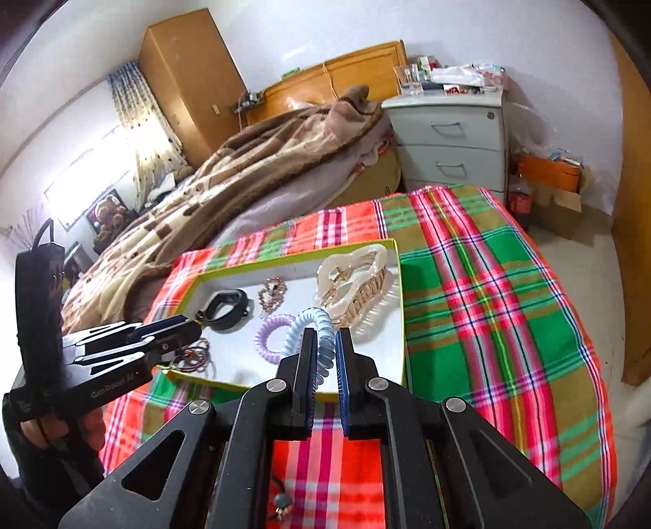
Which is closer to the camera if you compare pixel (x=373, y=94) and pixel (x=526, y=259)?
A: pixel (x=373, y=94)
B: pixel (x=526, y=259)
B

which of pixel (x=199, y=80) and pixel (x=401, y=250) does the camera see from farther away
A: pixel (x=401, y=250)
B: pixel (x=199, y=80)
B

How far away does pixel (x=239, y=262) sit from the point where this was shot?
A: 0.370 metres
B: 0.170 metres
A

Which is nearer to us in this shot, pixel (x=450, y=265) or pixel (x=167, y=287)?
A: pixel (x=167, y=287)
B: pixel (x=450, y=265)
B

